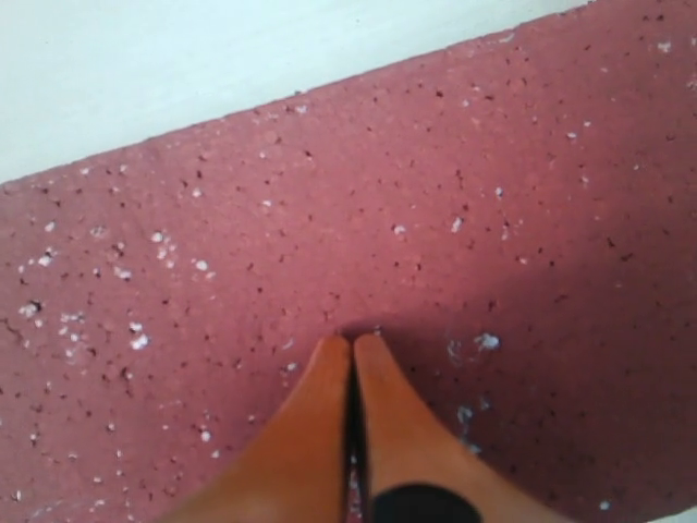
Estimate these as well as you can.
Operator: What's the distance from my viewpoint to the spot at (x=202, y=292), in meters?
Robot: 0.126
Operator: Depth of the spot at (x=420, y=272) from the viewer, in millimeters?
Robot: 122
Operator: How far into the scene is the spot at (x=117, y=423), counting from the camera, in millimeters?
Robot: 122
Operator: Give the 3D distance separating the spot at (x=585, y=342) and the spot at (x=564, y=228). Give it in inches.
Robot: 1.0
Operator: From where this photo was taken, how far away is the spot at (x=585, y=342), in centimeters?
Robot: 11.6
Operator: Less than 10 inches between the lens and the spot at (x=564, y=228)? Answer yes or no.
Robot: yes
